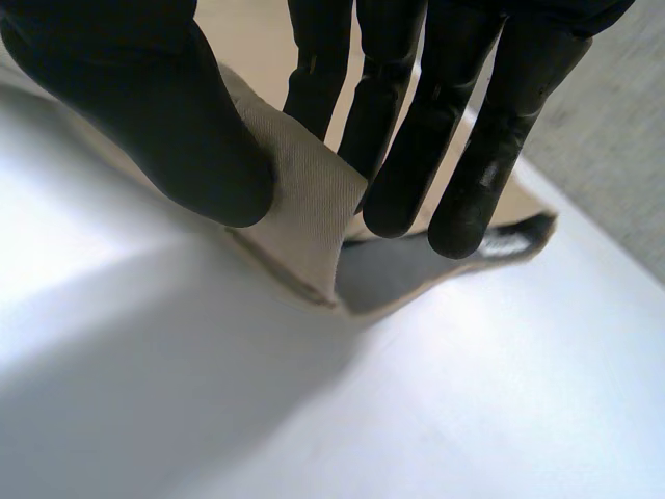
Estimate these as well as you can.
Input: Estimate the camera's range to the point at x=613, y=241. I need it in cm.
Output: Somewhere near 59.4 cm.
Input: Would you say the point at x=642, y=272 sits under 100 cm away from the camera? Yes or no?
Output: Yes.
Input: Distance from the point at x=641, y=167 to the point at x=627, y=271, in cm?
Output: 14.4 cm
